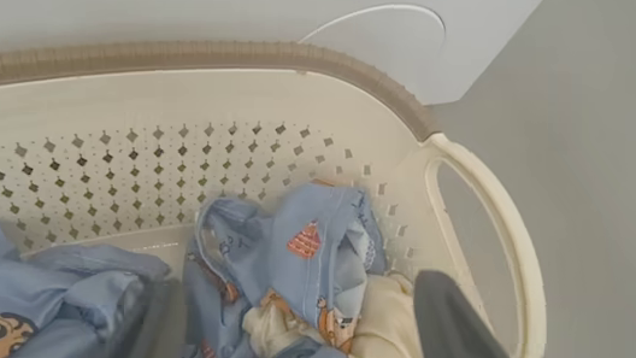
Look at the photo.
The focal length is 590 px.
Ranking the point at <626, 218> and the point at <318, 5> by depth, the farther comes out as the point at <626, 218>.
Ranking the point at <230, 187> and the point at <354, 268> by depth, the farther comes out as the point at <230, 187>.
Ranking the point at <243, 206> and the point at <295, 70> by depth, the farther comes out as the point at <243, 206>.
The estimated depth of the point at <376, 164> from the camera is 30 cm.
